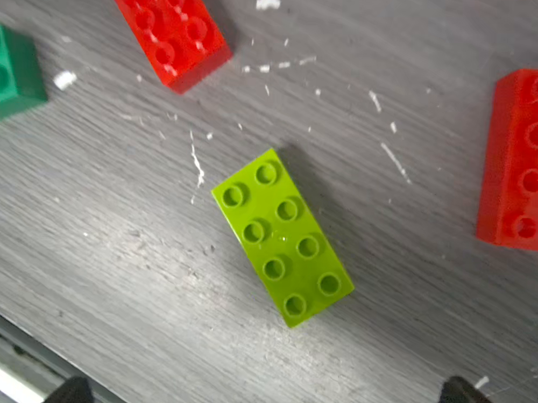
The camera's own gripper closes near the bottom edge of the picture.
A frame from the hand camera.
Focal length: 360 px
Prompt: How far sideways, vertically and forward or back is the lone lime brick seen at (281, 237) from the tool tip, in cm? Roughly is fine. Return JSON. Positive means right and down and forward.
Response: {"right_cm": 0, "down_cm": -1, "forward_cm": 6}

